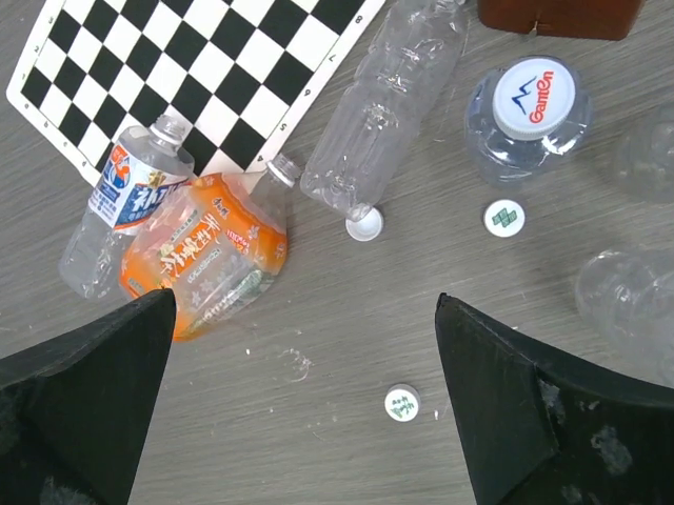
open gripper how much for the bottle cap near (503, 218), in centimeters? 3.0 centimeters
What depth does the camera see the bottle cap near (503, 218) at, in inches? 13.8 inches
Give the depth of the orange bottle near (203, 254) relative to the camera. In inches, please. 15.9 inches
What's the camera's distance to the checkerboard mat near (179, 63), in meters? 0.454 meters
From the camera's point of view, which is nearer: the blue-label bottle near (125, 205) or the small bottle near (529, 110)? the small bottle
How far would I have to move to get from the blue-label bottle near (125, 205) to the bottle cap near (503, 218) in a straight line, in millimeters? 324 millimeters
